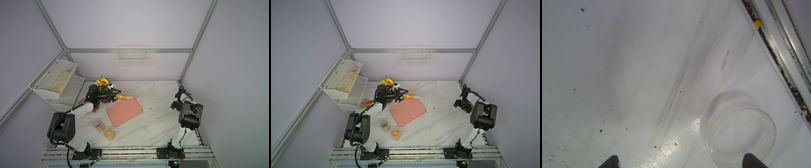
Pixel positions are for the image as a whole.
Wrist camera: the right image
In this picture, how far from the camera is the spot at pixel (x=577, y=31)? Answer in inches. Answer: Roughly 3.9 in from the viewpoint.
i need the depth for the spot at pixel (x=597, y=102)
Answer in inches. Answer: 4.4 in, roughly.
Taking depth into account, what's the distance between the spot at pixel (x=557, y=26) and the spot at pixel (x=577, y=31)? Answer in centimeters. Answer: They're about 1.3 cm apart.
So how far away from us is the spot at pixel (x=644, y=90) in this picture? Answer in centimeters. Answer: Around 11.3 cm.
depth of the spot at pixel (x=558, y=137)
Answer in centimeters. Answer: The camera is 11.5 cm from the spot at pixel (x=558, y=137).
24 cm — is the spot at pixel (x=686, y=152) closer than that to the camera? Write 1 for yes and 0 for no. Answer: 1
